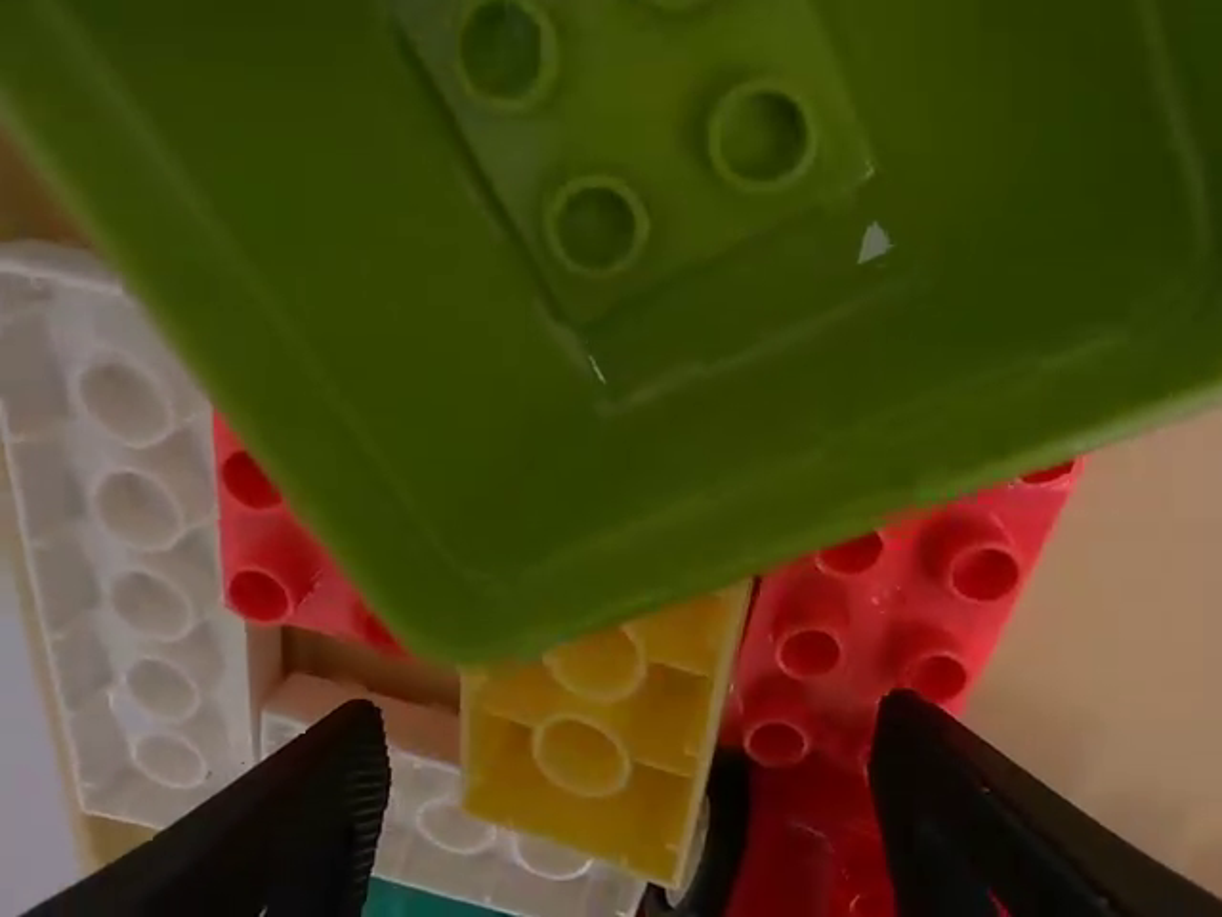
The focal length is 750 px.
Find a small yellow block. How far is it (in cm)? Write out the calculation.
Position in the image: (583, 746)
Edges: (462, 681), (714, 734)
Size in the image = √((714 − 462)² + (734 − 681)²) = 258 px
Physical size ≈ 3.1 cm
Depth = focal length × physical size / size in the image = 750 × 3.1 / 258 = 9.0 cm
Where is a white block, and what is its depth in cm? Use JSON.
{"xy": [134, 514], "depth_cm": 10.6}
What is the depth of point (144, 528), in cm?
10.7
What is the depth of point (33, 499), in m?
0.102
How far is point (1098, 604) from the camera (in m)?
0.105
